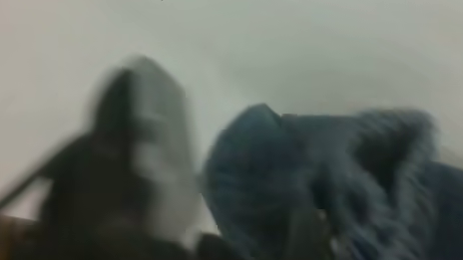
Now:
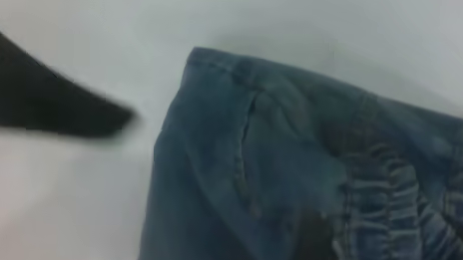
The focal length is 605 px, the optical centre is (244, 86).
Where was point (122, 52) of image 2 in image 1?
[220, 114]
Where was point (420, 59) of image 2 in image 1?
out of view
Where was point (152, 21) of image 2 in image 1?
[250, 86]
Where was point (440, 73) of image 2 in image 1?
out of view
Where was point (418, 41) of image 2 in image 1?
out of view
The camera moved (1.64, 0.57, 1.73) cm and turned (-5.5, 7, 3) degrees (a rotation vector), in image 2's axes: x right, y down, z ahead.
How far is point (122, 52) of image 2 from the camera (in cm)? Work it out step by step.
Match in image 1: (220, 114)
Lens distortion: small
Corrected for the turn = (220, 114) rotated by (5.5, -7, -3) degrees = (145, 59)
Shift in x = 145 - 122 = 23 px
Pixels from centre = 145 - 244 = -99 px
Depth = (focal length * move right - pixels from centre * move ahead) / shift = (605 * 1.64 - (-99) * 1.73) / 23 = (992.2 - (-171.27)) / 23 = 1163.47 / 23 = 50.6 cm
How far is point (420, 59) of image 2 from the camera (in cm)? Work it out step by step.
Match in image 1: out of view, so can't triangulate
Depth by eye ≈ 40.9 cm
